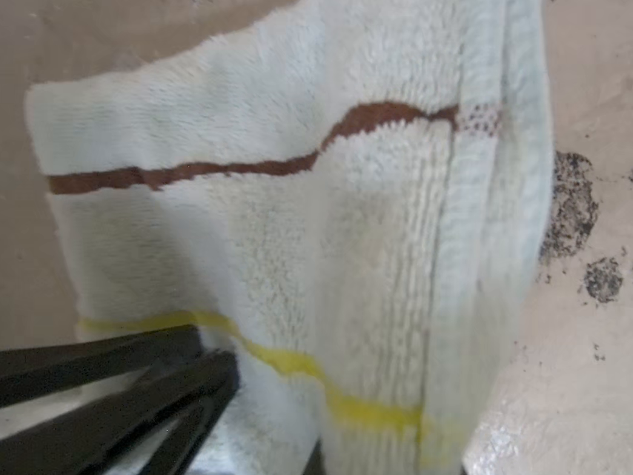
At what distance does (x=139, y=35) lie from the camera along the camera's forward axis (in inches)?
7.05

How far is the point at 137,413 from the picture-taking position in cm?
11.2

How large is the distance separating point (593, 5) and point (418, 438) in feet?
0.660

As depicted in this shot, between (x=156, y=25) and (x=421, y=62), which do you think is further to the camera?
(x=156, y=25)

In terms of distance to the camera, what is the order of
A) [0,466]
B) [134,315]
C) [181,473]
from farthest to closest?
[134,315]
[181,473]
[0,466]

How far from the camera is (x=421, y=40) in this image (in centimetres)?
8.2

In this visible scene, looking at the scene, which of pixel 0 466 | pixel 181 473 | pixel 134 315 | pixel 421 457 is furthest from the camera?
pixel 134 315

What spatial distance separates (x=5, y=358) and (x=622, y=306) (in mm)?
223

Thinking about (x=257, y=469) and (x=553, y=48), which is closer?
(x=257, y=469)

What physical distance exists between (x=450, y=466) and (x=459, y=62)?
7.0 cm

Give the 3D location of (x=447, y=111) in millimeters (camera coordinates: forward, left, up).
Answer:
(76, -26, 23)

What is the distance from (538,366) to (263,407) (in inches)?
4.63

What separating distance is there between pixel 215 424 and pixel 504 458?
12.0 cm

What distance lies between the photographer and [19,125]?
0.181 metres

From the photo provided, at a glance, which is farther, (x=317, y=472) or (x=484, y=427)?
(x=484, y=427)

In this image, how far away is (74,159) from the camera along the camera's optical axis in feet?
0.544

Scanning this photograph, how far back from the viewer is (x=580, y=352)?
0.168m

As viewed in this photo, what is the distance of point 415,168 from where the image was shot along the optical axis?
0.074m

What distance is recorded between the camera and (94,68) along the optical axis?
0.180 m

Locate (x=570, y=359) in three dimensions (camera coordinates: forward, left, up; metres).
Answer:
(0.168, -0.113, -0.051)

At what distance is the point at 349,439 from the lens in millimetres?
71

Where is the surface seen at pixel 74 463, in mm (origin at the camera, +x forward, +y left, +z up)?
(97, 49, -43)

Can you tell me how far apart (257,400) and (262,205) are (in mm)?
60
